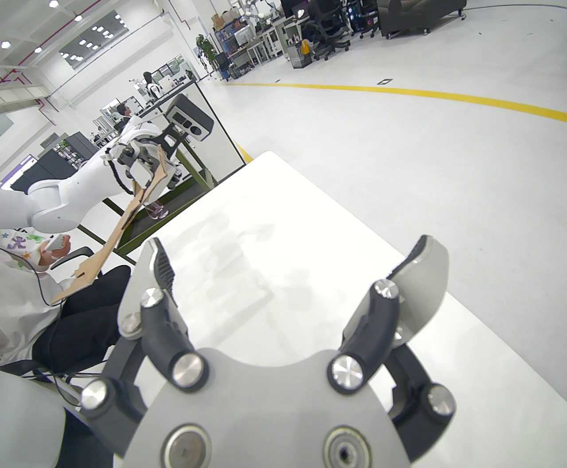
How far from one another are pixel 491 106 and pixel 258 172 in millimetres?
1665

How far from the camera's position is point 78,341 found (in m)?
0.63

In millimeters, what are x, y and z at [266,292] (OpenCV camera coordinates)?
(-33, 137, 389)

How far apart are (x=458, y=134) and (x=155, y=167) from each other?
5.383ft

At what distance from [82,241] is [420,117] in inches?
147.91

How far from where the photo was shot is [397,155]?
1.36 m

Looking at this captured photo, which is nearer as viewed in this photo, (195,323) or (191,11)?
(195,323)

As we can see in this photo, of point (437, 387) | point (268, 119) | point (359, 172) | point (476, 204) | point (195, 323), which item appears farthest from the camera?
point (268, 119)

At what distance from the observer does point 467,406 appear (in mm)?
186

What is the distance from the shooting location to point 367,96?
205.2cm

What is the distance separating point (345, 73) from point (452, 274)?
283.4cm

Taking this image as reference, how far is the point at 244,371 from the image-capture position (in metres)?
0.06

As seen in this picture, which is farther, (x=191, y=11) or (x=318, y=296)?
(x=191, y=11)

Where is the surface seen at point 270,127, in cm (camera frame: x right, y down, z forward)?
(-16.1, -110.0, 254.0)

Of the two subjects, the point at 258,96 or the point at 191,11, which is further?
the point at 191,11

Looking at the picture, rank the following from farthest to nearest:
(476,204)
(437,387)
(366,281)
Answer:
(476,204) → (366,281) → (437,387)

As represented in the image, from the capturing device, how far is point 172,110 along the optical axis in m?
0.31

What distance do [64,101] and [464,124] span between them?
22.568 feet

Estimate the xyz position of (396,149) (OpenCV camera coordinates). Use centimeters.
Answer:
(75.8, -46.8, 140.5)

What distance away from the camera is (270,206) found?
0.54 meters

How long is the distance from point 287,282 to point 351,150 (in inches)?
57.73

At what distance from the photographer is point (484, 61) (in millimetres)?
1649

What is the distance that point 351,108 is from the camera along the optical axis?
2.03m
